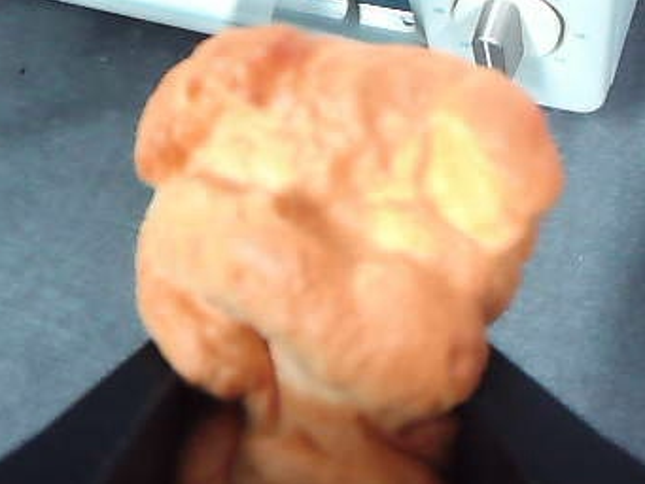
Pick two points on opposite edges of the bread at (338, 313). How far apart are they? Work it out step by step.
Actual size ≈ 3.9 cm
Opposite edges: (139, 282), (485, 337)
Size in the image = √((485 - 139)² + (337 - 282)²) = 350 px
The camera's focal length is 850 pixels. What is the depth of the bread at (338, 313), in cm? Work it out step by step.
Distance from the camera = focal length × actual size / size in the image = 850 × 3.9 / 350 = 9.5 cm
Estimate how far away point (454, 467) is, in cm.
10.1
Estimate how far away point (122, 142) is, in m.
0.40
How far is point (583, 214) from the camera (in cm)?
32.6
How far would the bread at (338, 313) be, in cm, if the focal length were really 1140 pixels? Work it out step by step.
Distance from the camera = focal length × actual size / size in the image = 1140 × 3.9 / 350 = 12.7 cm
